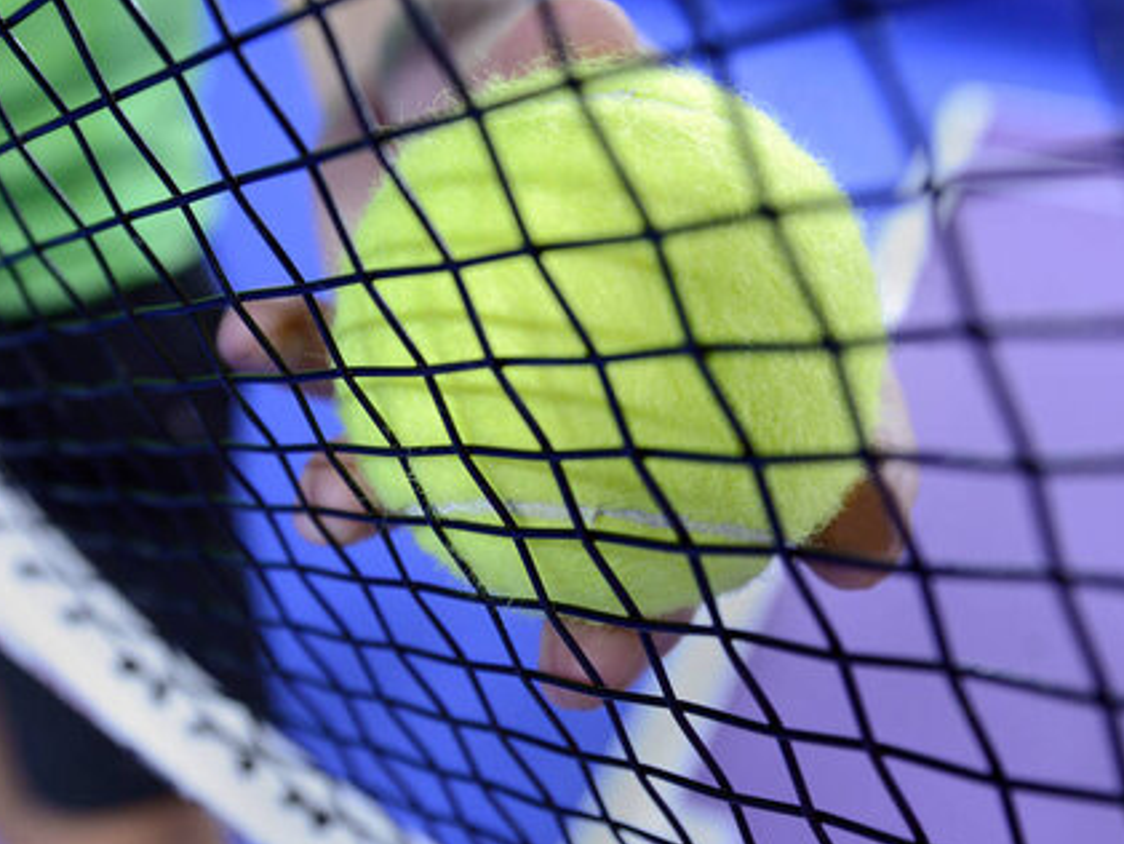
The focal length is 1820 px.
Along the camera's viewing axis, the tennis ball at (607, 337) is 9.0 inches out.
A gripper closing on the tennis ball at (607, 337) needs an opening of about 2.7 inches.
